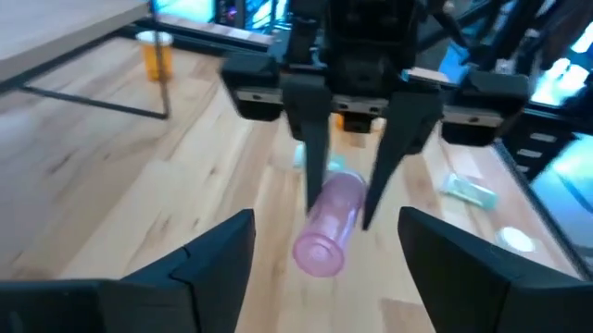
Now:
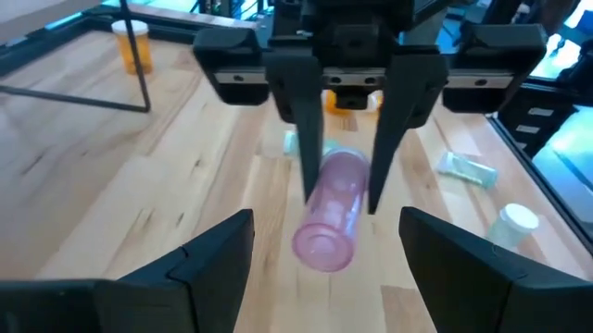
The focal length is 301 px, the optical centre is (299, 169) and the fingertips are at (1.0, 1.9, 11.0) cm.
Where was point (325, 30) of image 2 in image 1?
[338, 63]
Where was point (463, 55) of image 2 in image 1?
[460, 94]
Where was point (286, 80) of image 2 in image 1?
[299, 104]
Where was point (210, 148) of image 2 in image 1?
[225, 157]
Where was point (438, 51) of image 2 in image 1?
[437, 88]
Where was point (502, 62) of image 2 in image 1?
[493, 104]
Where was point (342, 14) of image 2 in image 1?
[353, 51]
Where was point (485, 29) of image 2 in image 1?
[478, 75]
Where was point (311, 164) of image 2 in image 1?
[314, 181]
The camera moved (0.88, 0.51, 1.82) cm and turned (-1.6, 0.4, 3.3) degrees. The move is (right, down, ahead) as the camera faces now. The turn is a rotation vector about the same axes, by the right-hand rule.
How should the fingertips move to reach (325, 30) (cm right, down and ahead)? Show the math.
Same point in image 1: (338, 63)
Lens distortion: small
Without the rotation = (338, 63) rotated by (1.6, -0.4, -3.3) degrees = (330, 52)
Shift in y = 52 - 30 = 22 px
Pixels from centre = 52 - 169 = -117 px
Depth = (focal length · move down - pixels from centre · move ahead) / shift = (301 · 0.51 - (-117) · 1.82) / 22 = (153.51 - (-212.94)) / 22 = 366.45 / 22 = 16.7 cm
Right of the camera = (x - centre x) · depth / focal length = (325 - 299) · 16.7 / 301 = 1.4 cm
Down from the camera = (y - centre y) · depth / focal length = (30 - 169) · 16.7 / 301 = -7.7 cm
Offset = (right, down, depth) - fingertips = (1.4, -7.7, 16.7) - (1.0, 1.9, 11.0) = (0.4, -9.6, 5.7) cm
Between the fingers? no
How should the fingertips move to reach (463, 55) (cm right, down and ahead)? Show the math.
Same point in image 1: (460, 94)
Lens distortion: small
Without the rotation = (460, 94) rotated by (1.6, -0.4, -3.3) degrees = (454, 76)
Shift in y = 76 - 55 = 21 px
Pixels from centre = 76 - 169 = -93 px
Depth = (focal length · move down - pixels from centre · move ahead) / shift = (301 · 0.51 - (-93) · 1.82) / 21 = (153.51 - (-169.26)) / 21 = 322.77 / 21 = 15.4 cm
Right of the camera = (x - centre x) · depth / focal length = (463 - 299) · 15.4 / 301 = 8.4 cm
Down from the camera = (y - centre y) · depth / focal length = (55 - 169) · 15.4 / 301 = -5.8 cm
Offset = (right, down, depth) - fingertips = (8.4, -5.8, 15.4) - (1.0, 1.9, 11.0) = (7.4, -7.7, 4.4) cm
Between the fingers? no
